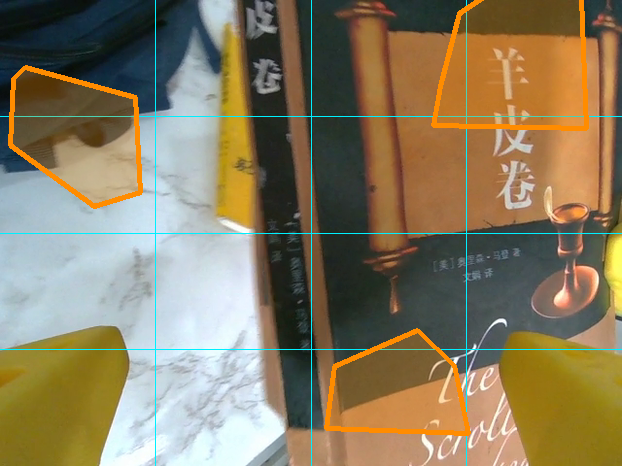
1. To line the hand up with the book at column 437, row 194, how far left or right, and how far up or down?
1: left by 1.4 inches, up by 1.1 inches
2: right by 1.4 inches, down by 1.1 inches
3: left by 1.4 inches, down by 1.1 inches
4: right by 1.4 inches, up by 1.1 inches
4
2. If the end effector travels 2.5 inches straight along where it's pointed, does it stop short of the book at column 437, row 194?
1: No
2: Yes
1
